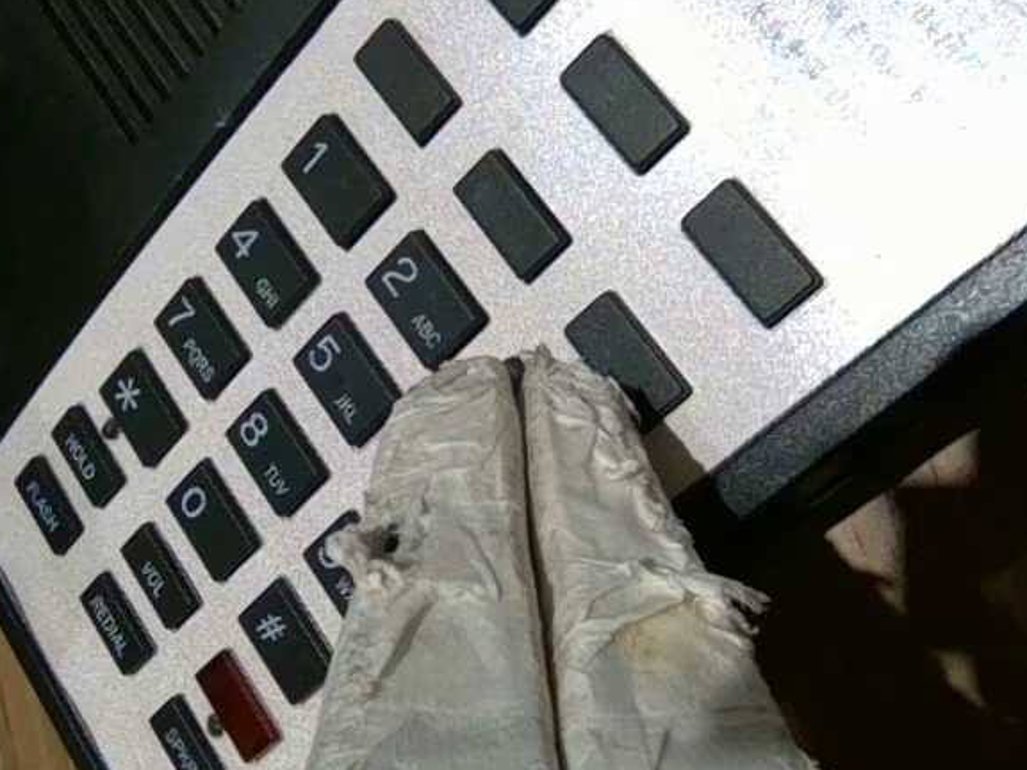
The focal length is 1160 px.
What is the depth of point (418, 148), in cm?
14.0
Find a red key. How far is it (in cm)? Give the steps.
Position in the image: (246, 724)
Edge pixels: (209, 662), (264, 752)
Apparent size = √((264 − 209)² + (752 − 662)²) = 105 px
Physical size ≈ 1.5 cm
Distance = focal length × physical size ÷ apparent size = 1160 × 1.5 ÷ 105 = 16.6 cm
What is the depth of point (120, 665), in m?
0.172
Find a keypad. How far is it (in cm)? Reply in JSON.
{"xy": [430, 305], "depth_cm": 13.9}
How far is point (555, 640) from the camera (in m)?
0.090
